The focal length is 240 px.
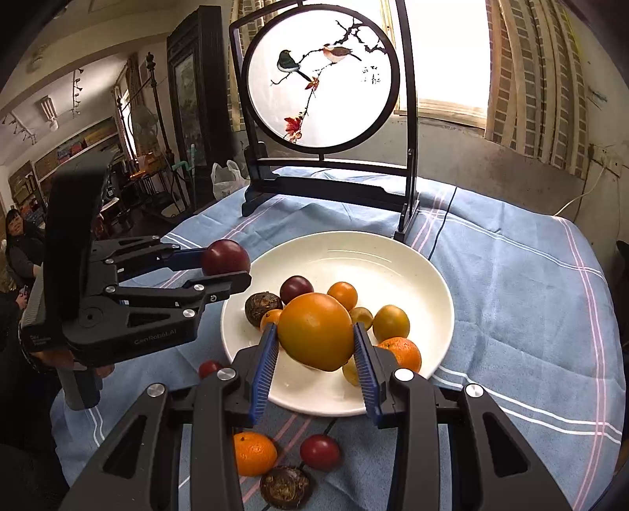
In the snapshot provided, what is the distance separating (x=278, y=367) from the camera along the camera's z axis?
8.92 inches

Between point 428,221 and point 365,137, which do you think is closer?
point 365,137

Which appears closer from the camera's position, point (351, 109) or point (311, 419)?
point (311, 419)

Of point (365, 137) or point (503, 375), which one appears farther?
point (365, 137)

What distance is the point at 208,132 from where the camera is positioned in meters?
1.276

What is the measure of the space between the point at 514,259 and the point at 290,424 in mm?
405

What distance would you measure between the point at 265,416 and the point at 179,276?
0.286m

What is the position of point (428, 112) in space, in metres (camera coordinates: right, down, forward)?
(0.465, -0.644, 0.772)

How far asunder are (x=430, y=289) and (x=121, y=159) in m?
4.995

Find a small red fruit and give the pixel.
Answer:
(319, 451)

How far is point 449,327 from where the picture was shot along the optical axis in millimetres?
206

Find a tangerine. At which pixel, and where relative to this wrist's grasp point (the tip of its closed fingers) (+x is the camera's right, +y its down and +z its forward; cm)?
(253, 451), offset (-4.9, 10.3, 1.1)

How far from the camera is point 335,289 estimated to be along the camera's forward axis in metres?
0.263

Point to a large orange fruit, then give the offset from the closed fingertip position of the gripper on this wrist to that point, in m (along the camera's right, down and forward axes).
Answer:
(317,331), offset (-0.001, -0.008, -0.024)

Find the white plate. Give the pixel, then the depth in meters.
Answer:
(392, 255), 0.315 meters

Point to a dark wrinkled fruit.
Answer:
(285, 485)

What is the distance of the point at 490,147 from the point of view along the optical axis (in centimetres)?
69.4

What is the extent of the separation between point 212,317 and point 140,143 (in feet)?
10.406

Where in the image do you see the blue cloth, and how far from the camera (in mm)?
(511, 294), 256 mm

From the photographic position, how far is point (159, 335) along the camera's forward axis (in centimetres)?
10.3

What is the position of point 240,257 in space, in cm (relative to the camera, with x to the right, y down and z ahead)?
(-5.9, -0.8, 18.4)

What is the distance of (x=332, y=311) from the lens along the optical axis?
0.364ft

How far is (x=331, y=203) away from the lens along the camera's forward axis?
0.497m
